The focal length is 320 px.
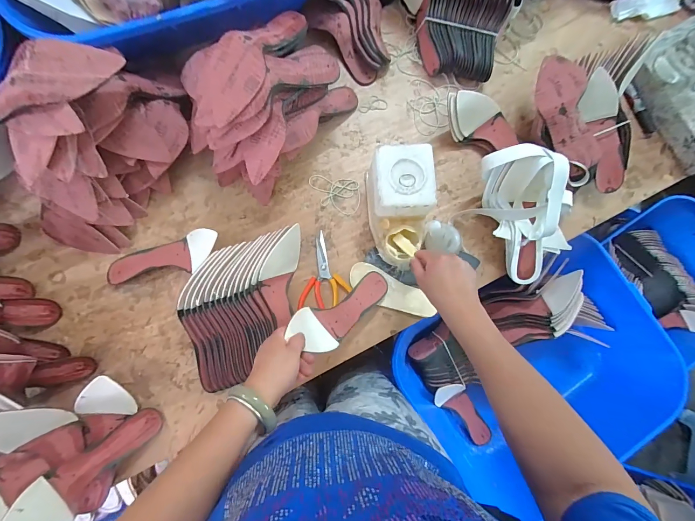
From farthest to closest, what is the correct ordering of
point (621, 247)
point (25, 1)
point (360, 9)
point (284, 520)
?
point (621, 247) → point (360, 9) → point (25, 1) → point (284, 520)

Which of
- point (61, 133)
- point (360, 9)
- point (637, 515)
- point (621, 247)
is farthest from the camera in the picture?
point (621, 247)

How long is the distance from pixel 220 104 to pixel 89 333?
0.50 m

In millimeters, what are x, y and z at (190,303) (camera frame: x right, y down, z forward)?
(-273, 75, 553)

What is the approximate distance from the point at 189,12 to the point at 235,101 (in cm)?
19.0

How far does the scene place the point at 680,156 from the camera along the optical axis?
68.5 centimetres

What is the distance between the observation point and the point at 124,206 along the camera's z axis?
59.6 cm

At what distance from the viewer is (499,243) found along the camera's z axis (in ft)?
2.19

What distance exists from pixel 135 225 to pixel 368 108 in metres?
0.54

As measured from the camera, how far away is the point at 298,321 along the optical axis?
501mm

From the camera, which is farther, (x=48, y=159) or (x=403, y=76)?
(x=403, y=76)

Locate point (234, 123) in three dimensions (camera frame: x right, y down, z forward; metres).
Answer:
(-0.180, -0.219, 0.506)

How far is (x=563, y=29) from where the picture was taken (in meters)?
0.72

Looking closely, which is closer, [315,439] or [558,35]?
[315,439]

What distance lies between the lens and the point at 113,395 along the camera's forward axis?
52.7 cm

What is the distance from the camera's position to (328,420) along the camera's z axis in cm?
44.1

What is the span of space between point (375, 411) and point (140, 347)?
458 millimetres

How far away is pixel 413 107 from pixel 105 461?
884mm

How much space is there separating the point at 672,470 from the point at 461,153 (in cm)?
171.5

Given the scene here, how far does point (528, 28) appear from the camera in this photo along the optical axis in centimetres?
72.0

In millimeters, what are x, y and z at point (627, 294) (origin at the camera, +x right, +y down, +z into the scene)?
(675, 82, 764)

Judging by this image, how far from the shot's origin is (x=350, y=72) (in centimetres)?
69.5
